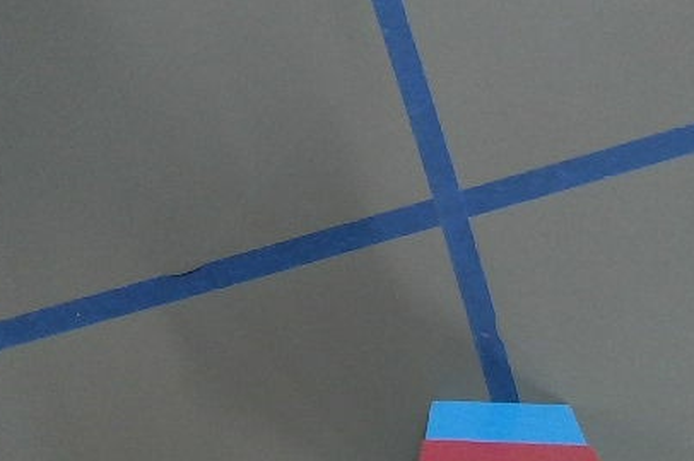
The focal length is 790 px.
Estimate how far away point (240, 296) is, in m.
0.28
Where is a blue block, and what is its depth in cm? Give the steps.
Pixel: (532, 420)
Edge pixels: (430, 419), (579, 425)
Size in pixels = sqrt((579 - 430)^2 + (425 - 419)^2) = 149 px
True size ≈ 4.7 cm
Depth = focal length * true size / size in pixels = 790 * 4.7 / 149 = 24.9 cm
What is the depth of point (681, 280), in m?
0.28
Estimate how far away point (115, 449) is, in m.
0.28
